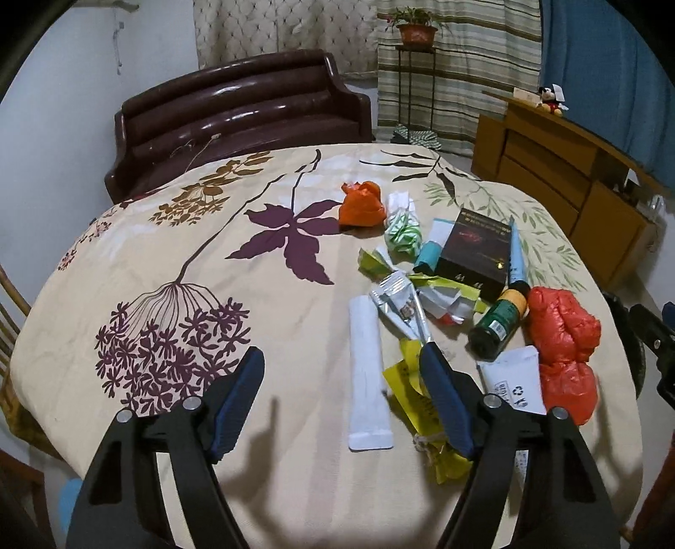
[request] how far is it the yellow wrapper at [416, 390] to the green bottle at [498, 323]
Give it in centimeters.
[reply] 6.7
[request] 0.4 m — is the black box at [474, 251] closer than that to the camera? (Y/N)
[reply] Y
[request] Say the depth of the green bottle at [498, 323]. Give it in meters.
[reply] 0.136
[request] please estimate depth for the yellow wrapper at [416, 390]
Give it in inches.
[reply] 4.7
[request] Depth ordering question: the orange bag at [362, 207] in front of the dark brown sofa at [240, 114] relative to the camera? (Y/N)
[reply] Y
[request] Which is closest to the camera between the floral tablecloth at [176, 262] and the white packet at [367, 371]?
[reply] white packet
